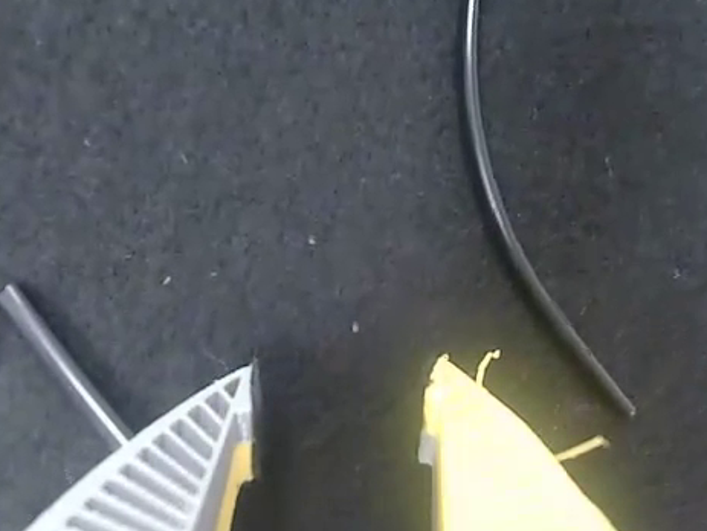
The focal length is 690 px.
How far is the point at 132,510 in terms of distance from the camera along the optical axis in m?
0.089

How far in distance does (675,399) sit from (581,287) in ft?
0.104

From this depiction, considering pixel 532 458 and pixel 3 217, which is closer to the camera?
pixel 532 458

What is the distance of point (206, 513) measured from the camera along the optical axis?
0.093 metres

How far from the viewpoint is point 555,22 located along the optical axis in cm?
15.0

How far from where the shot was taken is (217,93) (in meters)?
0.134

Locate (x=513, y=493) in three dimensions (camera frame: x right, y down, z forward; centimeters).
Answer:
(2.2, 3.1, 9.4)

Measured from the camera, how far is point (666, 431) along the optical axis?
0.149 metres

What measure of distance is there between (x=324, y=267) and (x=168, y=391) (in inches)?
1.49

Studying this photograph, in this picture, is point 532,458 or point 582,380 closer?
point 532,458

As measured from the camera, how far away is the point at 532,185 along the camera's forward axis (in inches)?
5.75

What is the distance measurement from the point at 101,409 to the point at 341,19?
8.8 cm

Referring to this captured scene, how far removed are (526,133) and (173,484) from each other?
0.099 metres

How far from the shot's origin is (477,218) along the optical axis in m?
0.143

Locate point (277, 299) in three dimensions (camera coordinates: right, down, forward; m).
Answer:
(-0.015, 0.007, 0.134)

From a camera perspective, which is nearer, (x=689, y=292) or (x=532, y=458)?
(x=532, y=458)

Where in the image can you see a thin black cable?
(500,223)

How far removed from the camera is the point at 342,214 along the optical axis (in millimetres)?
138
